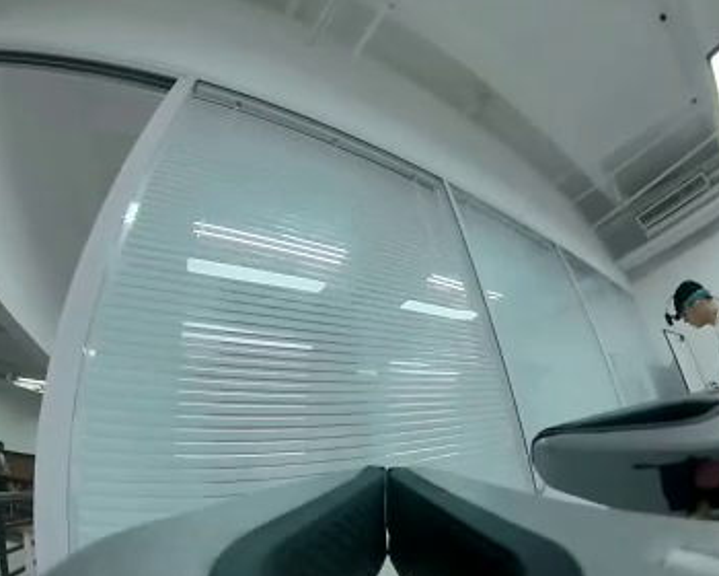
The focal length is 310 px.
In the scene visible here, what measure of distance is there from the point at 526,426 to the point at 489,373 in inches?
8.36

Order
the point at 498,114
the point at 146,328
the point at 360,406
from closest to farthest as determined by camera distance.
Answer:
the point at 146,328 → the point at 360,406 → the point at 498,114

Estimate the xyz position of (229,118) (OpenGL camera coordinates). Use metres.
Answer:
(-0.420, 0.546, -0.914)

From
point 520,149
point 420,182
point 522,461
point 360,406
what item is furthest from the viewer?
point 520,149

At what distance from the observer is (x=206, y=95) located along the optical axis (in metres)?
0.91

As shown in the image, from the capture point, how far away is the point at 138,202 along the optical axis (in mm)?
623

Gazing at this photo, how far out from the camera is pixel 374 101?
1.42 metres

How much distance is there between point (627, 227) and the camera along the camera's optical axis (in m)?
2.68

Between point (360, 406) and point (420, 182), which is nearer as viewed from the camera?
point (360, 406)

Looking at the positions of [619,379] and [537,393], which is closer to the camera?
[537,393]

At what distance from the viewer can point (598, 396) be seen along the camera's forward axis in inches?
45.70

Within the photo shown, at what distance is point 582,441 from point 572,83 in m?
2.63

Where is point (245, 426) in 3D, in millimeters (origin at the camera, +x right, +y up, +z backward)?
(-208, -244, -509)

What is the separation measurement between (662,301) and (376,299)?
354.9 centimetres

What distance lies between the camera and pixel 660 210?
88.13 inches

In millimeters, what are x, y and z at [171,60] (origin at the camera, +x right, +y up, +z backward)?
(-647, 782, -870)

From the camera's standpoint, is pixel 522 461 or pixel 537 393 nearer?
pixel 522 461

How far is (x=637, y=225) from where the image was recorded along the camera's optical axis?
2.53 m

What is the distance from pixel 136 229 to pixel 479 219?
1.30 m

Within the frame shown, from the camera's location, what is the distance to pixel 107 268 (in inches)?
20.35

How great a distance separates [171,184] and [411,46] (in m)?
1.89

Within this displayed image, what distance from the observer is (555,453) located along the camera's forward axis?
0.11m

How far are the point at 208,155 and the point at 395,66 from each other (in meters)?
1.70
